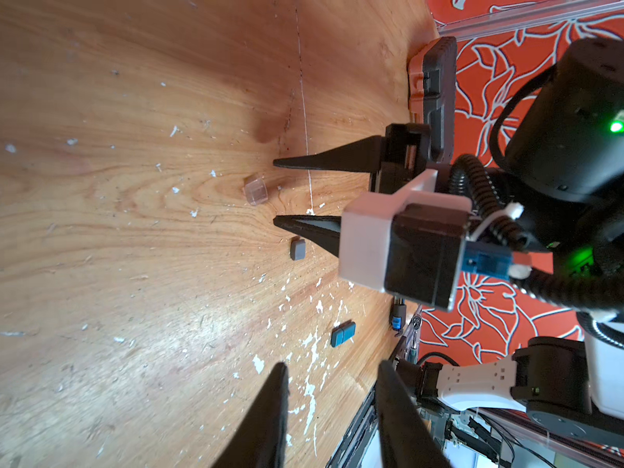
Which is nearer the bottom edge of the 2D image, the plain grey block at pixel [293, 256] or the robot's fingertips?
the robot's fingertips
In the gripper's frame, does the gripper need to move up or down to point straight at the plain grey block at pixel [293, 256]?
down
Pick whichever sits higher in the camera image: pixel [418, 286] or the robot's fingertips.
pixel [418, 286]
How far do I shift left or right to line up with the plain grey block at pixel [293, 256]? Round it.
4 centimetres to the left
